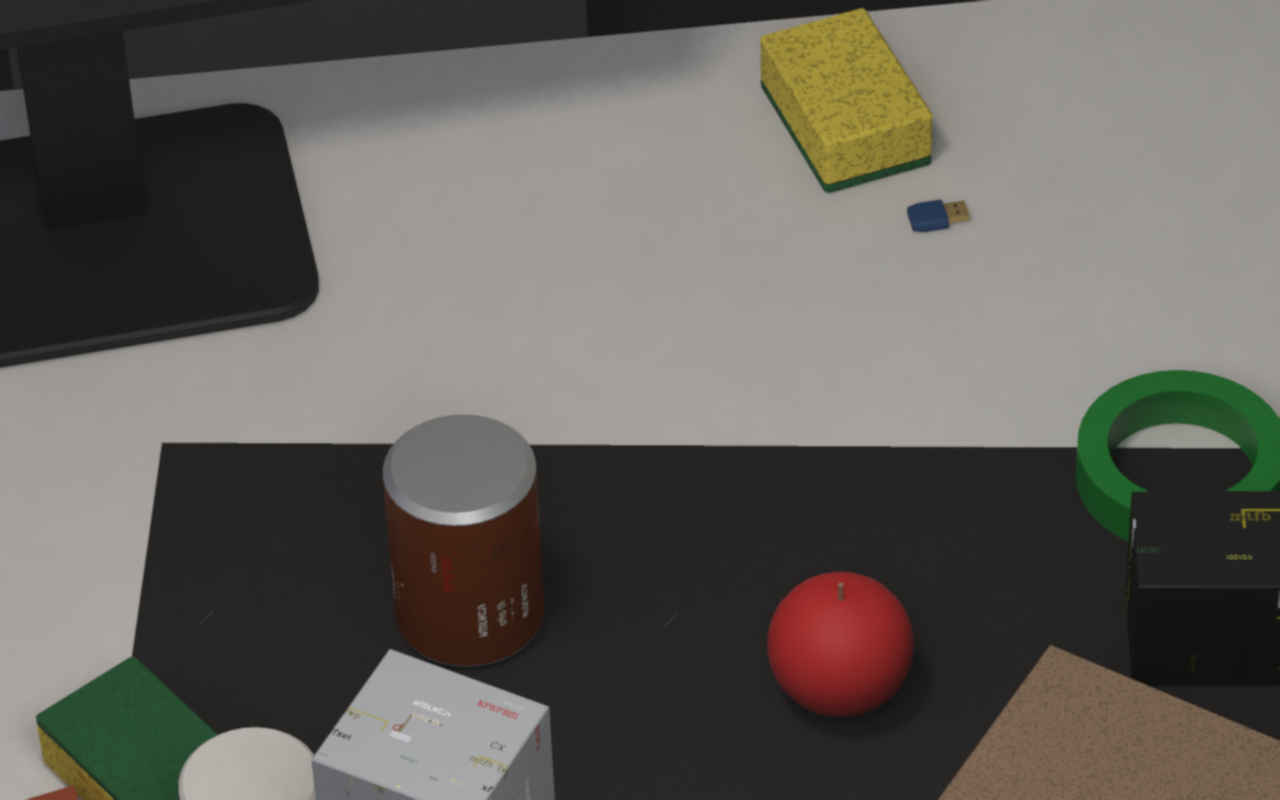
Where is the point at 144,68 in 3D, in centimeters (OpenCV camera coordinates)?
(-37.4, -25.0, 373.3)

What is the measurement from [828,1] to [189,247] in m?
1.45

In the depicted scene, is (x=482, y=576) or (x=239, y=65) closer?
(x=482, y=576)

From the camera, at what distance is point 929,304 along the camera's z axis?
260.9 centimetres

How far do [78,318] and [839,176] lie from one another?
16.35 inches

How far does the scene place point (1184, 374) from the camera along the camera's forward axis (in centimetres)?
253.3

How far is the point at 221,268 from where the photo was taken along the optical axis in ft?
8.62

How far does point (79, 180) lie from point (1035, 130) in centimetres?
52.1

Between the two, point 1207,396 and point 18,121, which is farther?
point 18,121

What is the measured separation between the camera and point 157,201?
2667mm

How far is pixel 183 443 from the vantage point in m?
2.55

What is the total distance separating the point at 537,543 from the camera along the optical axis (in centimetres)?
241.0

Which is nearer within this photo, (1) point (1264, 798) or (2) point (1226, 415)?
(1) point (1264, 798)

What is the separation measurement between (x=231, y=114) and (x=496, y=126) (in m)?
0.15

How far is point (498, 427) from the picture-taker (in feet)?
7.87

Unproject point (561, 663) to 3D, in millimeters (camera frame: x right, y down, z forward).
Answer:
(-39, 130, 2437)

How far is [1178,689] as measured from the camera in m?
2.42

